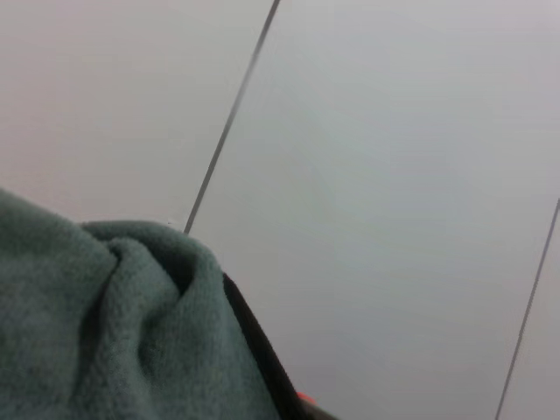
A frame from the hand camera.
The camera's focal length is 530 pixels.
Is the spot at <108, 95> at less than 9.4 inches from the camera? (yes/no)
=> No
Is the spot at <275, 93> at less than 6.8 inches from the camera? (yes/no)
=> No
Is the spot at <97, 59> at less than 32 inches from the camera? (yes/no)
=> Yes
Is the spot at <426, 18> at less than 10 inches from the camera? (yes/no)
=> No
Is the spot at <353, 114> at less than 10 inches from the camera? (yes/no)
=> No
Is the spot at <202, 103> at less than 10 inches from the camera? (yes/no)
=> No
